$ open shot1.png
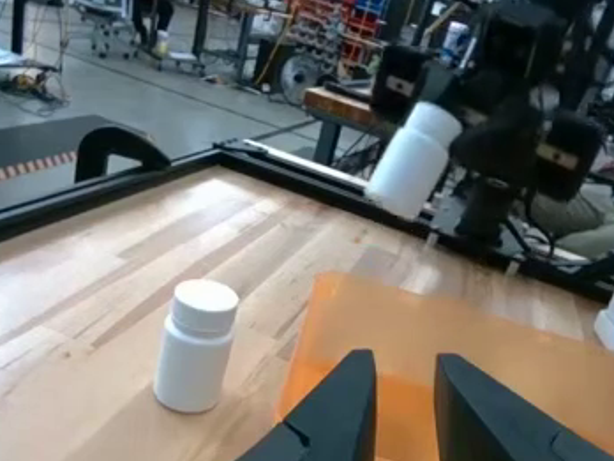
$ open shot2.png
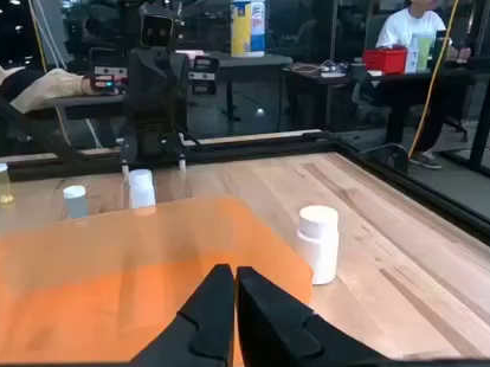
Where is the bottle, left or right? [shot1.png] left
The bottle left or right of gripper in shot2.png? right
